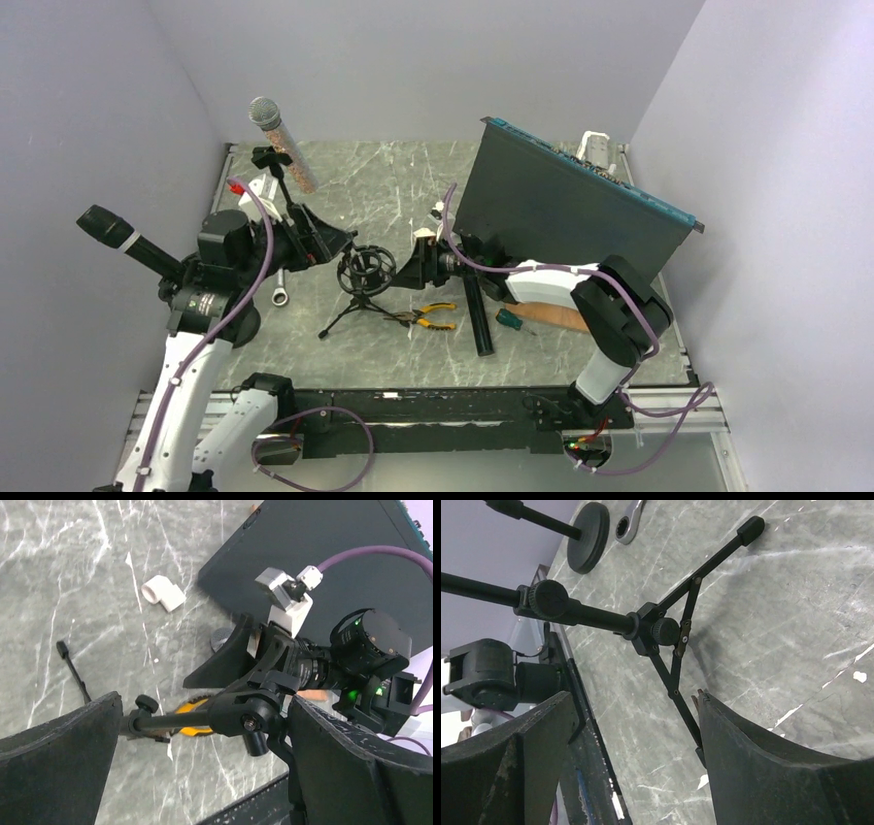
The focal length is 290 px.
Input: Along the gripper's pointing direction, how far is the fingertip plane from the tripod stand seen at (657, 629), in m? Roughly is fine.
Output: The forward offset of the tripod stand seen at (657, 629) from the gripper's fingertips along the gripper's pointing direction is 0.08 m.
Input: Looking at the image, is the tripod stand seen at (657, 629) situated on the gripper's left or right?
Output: Horizontally, the tripod stand seen at (657, 629) is offset from the gripper to the right.
